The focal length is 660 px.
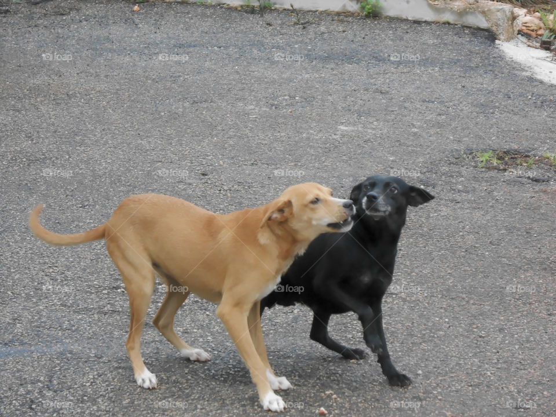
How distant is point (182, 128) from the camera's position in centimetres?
835

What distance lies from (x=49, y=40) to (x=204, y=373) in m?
8.32

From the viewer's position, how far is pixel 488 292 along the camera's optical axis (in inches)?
213

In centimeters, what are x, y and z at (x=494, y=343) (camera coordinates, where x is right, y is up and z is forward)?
(156, -97, 473)

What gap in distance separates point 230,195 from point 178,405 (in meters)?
3.22

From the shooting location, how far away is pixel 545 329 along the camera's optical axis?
490cm

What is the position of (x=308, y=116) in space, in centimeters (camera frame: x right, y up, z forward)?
(41, 122, 870)

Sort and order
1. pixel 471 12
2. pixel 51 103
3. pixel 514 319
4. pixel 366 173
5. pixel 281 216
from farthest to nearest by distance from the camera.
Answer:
pixel 471 12 → pixel 51 103 → pixel 366 173 → pixel 514 319 → pixel 281 216

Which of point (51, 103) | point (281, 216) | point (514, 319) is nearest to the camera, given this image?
point (281, 216)

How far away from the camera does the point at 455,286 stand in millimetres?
5473

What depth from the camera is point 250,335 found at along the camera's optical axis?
4023 mm

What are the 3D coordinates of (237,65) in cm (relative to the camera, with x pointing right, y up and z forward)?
(-63, 220, 1012)

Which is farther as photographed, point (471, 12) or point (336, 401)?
point (471, 12)

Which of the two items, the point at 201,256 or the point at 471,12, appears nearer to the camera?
the point at 201,256

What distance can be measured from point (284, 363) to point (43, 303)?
200 centimetres

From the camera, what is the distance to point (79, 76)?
980 centimetres

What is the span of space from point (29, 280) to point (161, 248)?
194cm

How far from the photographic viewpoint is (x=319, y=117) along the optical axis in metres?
8.68

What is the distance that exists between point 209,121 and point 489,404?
554cm

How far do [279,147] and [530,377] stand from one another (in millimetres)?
4390

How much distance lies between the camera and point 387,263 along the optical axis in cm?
411

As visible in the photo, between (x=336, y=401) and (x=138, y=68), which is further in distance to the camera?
(x=138, y=68)

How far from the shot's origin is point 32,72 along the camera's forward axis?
9906mm
